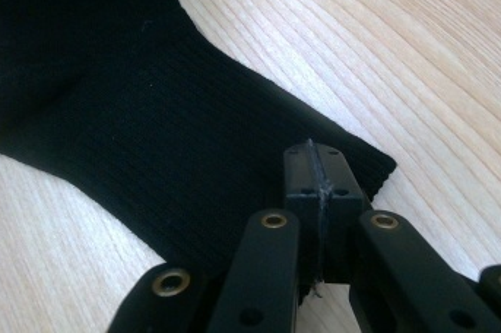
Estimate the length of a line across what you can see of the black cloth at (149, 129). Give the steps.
Real size ≈ 6.8 cm
Endpoints: (103, 204), (205, 40)
Size in pixels = √((205 − 103)² + (204 − 40)²) = 193 px
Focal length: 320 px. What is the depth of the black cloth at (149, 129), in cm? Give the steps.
Distance = focal length × real size / size in pixels = 320 × 6.8 / 193 = 11.3 cm
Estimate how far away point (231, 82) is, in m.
0.111
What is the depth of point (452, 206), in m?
0.115
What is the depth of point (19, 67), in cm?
10.6
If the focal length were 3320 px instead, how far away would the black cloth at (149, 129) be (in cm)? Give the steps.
Distance = focal length × real size / size in pixels = 3320 × 6.8 / 193 = 117.0 cm
